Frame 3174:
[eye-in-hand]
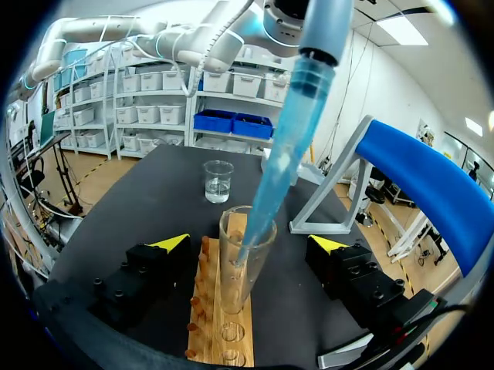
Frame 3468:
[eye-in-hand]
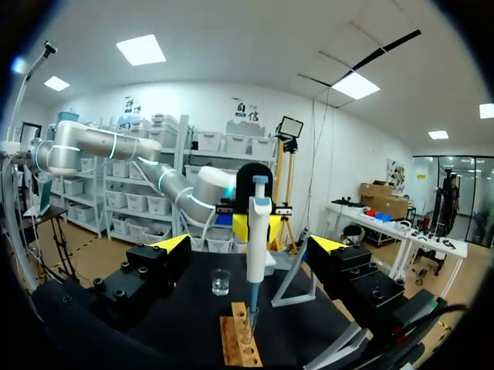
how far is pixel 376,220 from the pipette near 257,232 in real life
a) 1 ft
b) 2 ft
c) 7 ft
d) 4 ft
c
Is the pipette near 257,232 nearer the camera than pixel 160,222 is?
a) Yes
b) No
a
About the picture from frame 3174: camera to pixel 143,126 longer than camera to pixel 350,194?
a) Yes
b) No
b
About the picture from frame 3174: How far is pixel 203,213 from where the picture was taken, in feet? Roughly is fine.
1 ft
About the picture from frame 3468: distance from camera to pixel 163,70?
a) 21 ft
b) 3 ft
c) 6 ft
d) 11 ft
c
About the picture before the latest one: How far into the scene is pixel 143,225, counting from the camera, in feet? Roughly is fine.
1 ft
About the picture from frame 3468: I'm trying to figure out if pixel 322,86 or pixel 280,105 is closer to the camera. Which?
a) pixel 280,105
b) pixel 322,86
b
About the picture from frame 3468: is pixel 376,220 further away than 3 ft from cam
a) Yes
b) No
a
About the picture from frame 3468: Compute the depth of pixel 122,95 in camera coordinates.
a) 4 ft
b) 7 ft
b
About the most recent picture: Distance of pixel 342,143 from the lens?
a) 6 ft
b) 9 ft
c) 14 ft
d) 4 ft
b
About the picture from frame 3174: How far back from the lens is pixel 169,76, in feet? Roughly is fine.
4 ft
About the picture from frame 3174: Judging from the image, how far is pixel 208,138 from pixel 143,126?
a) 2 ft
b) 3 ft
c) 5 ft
b
